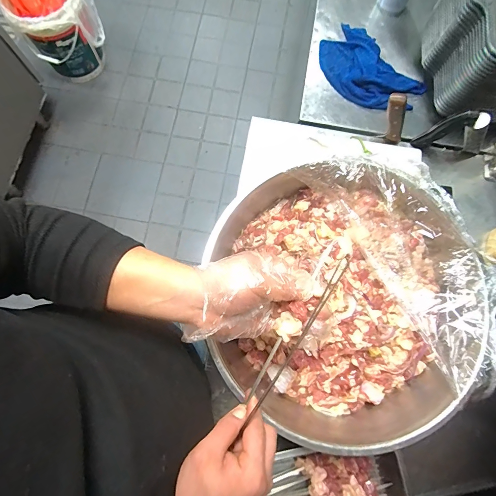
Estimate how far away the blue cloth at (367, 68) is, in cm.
67.7
